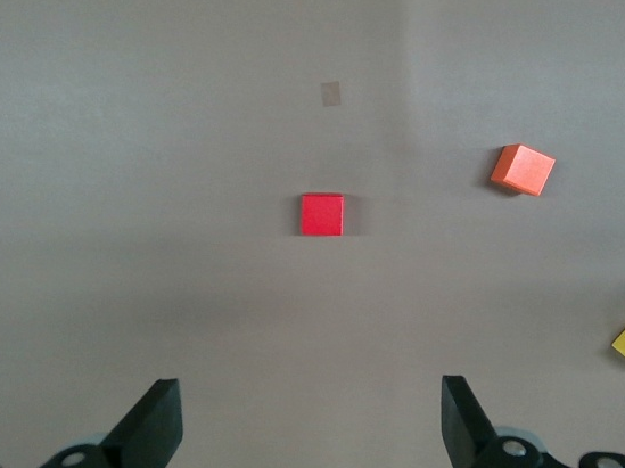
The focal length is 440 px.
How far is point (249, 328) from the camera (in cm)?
59.5
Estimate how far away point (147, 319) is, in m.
0.591
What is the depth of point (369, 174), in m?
0.572
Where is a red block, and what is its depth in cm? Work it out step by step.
Position in the image: (321, 208)
Edge pixels: (322, 194), (322, 235)
Apparent size = 235 - 194 = 41 px
Physical size ≈ 4.9 cm
Distance = focal length × physical size / apparent size = 440 × 4.9 / 41 = 52.6 cm
